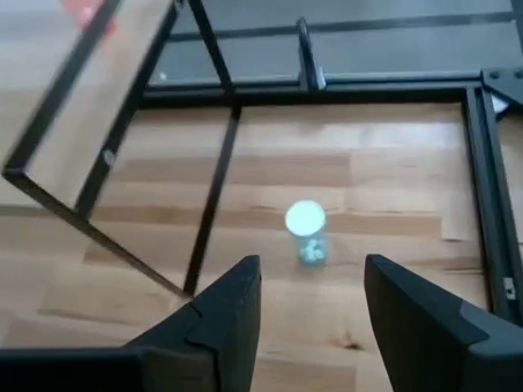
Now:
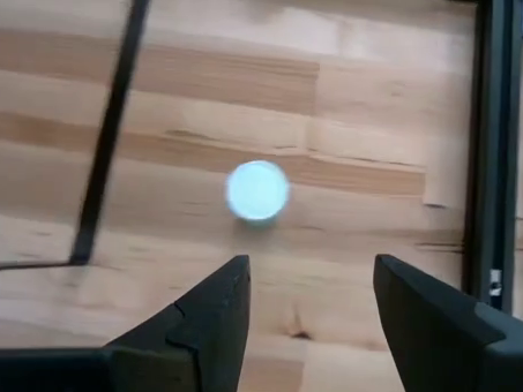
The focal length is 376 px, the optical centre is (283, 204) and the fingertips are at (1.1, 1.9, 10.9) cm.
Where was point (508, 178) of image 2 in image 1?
[504, 211]
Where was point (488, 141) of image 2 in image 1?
[482, 185]
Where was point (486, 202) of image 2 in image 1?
[490, 229]
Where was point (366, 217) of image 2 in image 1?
[397, 252]
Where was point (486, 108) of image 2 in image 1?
[477, 166]
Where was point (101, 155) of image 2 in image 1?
[204, 226]
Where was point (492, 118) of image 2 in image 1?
[481, 171]
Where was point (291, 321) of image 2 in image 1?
[342, 334]
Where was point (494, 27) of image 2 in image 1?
[471, 113]
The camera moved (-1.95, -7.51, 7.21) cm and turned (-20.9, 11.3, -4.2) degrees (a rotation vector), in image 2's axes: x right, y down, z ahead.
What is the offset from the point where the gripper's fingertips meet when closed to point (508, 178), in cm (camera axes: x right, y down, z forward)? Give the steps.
In image 1: (504, 211)
Lens distortion: small
Without the rotation = (504, 211) rotated by (20.9, -11.3, 4.2) degrees = (425, 87)
Shift in y = 87 - 178 = -91 px
Pixels from centre = 87 - 204 = -117 px
Depth = (focal length × move down - pixels from centre × move ahead) / shift = (376 × (-7.51) - (-117) × 7.21) / (-91) = (-2823.76 - (-843.57)) / (-91) = -1980.19 / (-91) = 21.8 cm
Right of the camera ≈ 13.2 cm
Down from the camera ≈ -1.6 cm
From the fingertips = (right, down, depth) - fingertips = (13.2, -1.6, 21.8) - (1.1, 1.9, 10.9) = (12.1, -3.5, 10.9) cm
Between the fingers? no
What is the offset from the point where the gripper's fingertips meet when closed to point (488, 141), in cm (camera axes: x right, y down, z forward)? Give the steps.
In image 1: (482, 185)
Lens distortion: small
Without the rotation = (482, 185) rotated by (20.9, -11.3, 4.2) degrees = (412, 58)
Shift in y = 58 - 141 = -83 px
Pixels from centre = 58 - 204 = -146 px
Depth = (focal length × move down - pixels from centre × move ahead) / shift = (376 × (-7.51) - (-146) × 7.21) / (-83) = (-2823.76 - (-1052.66)) / (-83) = -1771.1 / (-83) = 21.3 cm
Right of the camera ≈ 11.7 cm
Down from the camera ≈ -3.7 cm
From the fingertips = (right, down, depth) - fingertips = (11.7, -3.7, 21.3) - (1.1, 1.9, 10.9) = (10.6, -5.6, 10.4) cm
Between the fingers? no
